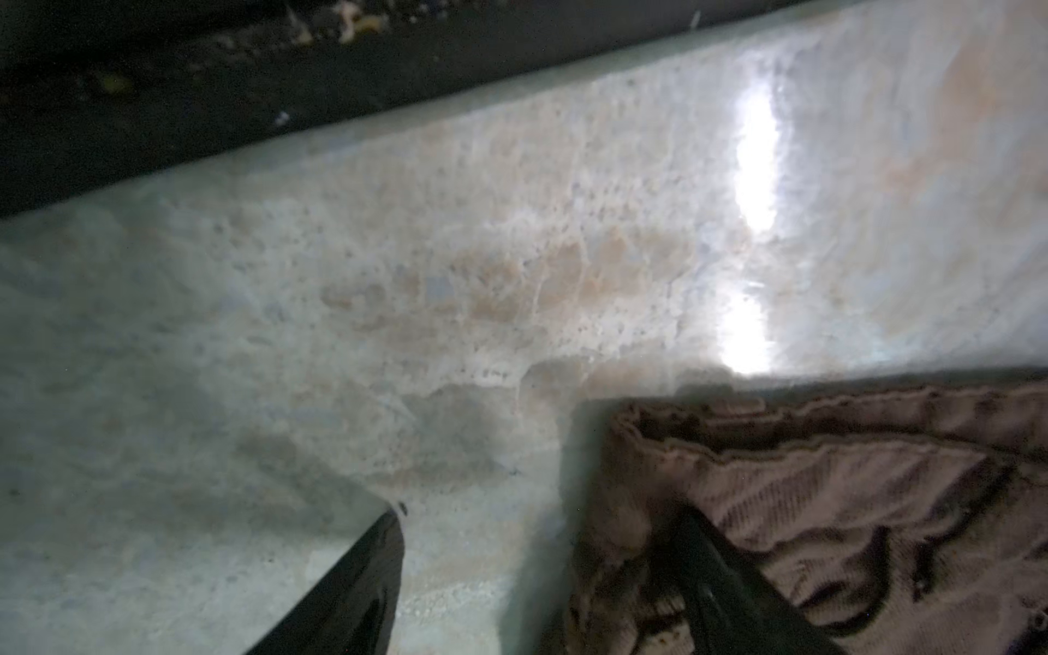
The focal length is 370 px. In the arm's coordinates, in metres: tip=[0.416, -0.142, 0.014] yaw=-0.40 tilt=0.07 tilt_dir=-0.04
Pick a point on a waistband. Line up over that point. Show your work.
Waistband: at (850, 498)
Where the gripper would land: (532, 511)
Gap right in the image ≈ 0.083 m
Gap up in the image ≈ 0.006 m
Image right, in the arm's axes = (cos(yaw), sin(yaw)) = (cos(-0.40), sin(-0.40)) = (0.921, -0.389)
Image up, in the arm's axes = (-sin(yaw), cos(yaw)) = (0.389, 0.921)
Move = gap right * image right + gap up * image up = 0.083 * (0.921, -0.389) + 0.006 * (0.389, 0.921) = (0.079, -0.027) m
New position = tip + move = (0.416, -0.142) + (0.079, -0.027) = (0.495, -0.169) m
Distance to move = sqrt(0.079^2 + (-0.027)^2) = 0.083 m
Lined up before the move (within 0.02 m)? 0.083 >= 0.02, so no
